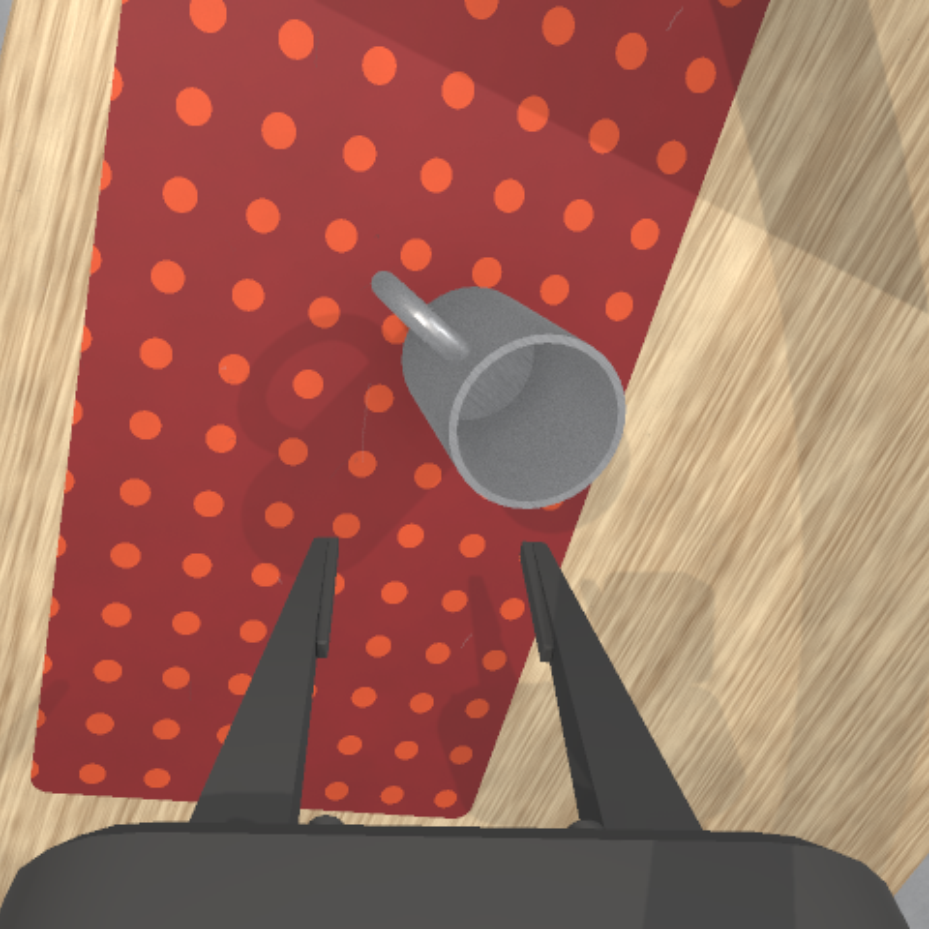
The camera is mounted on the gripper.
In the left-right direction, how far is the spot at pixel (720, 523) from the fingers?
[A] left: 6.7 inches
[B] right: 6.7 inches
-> [B] right: 6.7 inches
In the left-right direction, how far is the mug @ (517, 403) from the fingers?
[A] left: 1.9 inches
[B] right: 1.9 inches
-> [B] right: 1.9 inches
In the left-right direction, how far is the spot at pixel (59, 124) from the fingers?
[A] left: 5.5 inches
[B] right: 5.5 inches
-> [A] left: 5.5 inches
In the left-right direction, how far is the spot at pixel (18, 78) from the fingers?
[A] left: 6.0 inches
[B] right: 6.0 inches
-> [A] left: 6.0 inches
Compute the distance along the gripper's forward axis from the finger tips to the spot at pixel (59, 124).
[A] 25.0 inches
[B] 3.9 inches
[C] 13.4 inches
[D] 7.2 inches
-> [D] 7.2 inches
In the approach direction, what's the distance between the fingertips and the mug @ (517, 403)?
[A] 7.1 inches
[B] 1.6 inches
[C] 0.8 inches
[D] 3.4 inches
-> [A] 7.1 inches
